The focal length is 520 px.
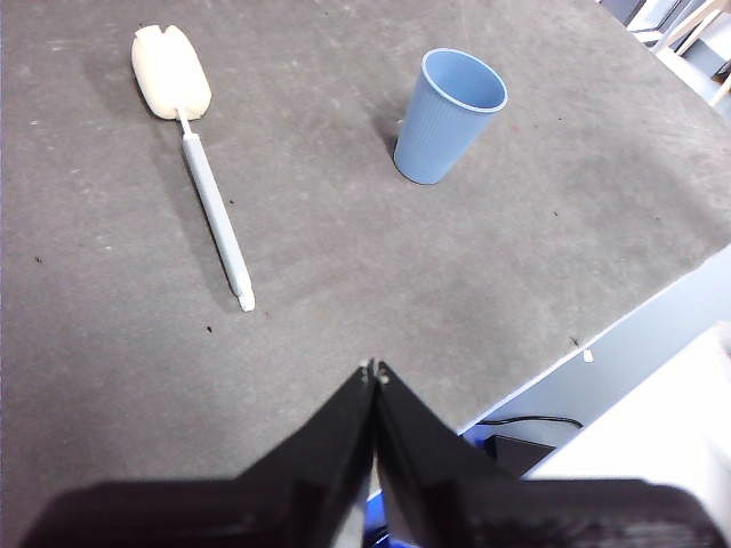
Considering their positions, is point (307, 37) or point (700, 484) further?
point (307, 37)

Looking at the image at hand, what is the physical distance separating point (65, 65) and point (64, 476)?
0.36m

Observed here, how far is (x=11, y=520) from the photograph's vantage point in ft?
0.90

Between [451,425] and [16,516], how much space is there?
10.78 inches

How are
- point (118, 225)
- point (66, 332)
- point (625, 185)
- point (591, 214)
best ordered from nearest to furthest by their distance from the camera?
point (66, 332) → point (118, 225) → point (591, 214) → point (625, 185)

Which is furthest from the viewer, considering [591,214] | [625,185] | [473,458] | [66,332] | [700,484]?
[625,185]

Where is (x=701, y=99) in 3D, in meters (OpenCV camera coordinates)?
(0.548, -0.293, 0.870)

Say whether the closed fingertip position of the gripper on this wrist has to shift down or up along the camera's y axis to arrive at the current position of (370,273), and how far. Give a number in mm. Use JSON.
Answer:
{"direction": "up", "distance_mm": 28}

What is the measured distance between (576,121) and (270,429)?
22.76 inches

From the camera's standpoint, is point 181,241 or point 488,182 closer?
point 181,241

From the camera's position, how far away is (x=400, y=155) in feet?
1.70

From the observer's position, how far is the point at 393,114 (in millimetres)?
579

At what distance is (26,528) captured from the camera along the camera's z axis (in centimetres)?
27.4

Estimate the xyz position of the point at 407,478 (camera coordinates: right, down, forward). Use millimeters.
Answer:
(5, 32, 83)

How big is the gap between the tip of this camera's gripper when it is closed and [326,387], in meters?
0.25

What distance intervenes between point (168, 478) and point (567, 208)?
1.568 feet

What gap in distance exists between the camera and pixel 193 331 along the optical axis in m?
0.36

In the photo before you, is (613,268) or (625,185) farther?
(625,185)

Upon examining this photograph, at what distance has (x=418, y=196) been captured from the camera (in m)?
0.52

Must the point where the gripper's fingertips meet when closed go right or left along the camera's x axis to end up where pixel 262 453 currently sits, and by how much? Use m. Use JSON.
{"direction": "left", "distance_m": 0.072}

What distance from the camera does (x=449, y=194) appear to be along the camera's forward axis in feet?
1.75

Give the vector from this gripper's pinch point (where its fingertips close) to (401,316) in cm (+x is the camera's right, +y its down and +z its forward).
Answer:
(2.3, 0.8, 29.5)

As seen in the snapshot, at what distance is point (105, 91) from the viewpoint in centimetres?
46.2

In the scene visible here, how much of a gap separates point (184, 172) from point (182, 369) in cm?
17.8

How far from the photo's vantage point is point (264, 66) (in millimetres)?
554

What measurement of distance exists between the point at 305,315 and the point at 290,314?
0.038 ft

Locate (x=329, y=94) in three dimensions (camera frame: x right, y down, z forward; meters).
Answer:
(-0.048, -0.196, 0.563)
